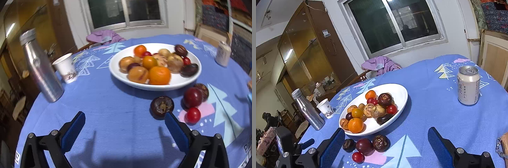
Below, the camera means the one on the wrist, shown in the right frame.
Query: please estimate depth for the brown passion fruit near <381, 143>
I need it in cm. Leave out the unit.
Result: 22.9
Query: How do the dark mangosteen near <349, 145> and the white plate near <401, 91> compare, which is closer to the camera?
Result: dark mangosteen
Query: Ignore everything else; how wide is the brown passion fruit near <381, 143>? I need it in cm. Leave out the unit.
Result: 4.0
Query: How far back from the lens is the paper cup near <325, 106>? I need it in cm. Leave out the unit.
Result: 45.6
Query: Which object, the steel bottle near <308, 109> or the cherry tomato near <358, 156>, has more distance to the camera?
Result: steel bottle
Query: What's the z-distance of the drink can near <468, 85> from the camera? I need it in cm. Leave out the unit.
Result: 19.5
